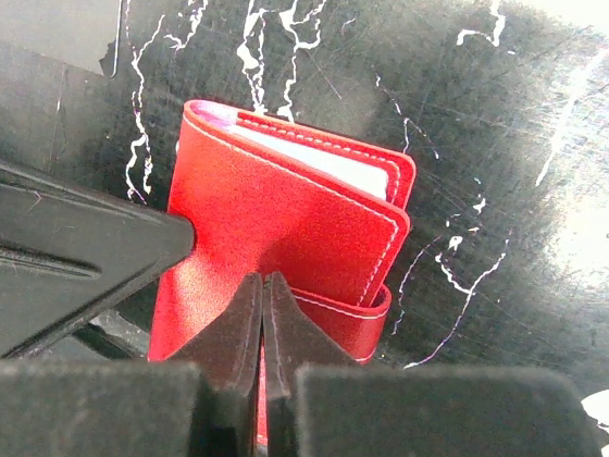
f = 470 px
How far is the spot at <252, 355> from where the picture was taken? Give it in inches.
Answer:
about 3.3 inches
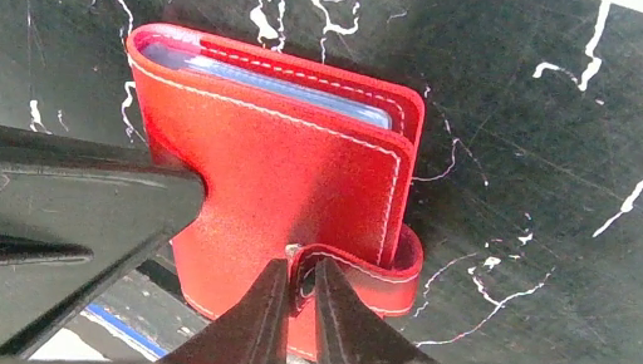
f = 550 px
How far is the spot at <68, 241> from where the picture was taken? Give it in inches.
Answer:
about 5.3 inches
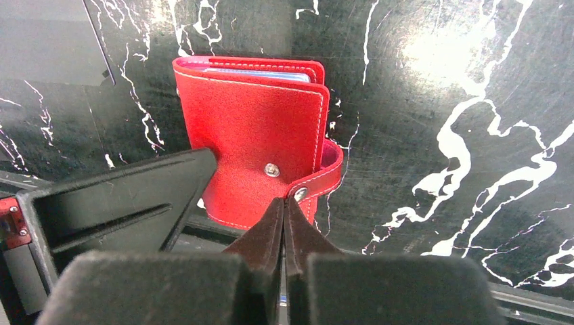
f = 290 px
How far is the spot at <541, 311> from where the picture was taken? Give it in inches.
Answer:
about 8.8 inches
